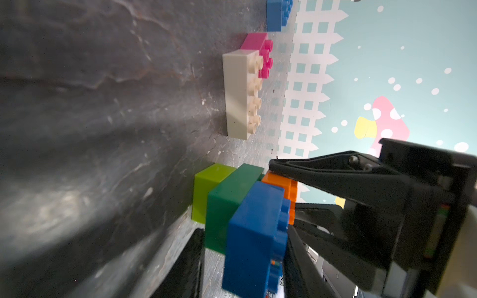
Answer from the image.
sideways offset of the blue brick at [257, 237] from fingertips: right: 7 millimetres
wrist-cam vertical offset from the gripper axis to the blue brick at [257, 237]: up: 19 millimetres
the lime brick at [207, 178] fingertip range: 40 millimetres
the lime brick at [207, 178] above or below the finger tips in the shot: above
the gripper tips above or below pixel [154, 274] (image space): above
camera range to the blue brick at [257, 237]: 75 millimetres
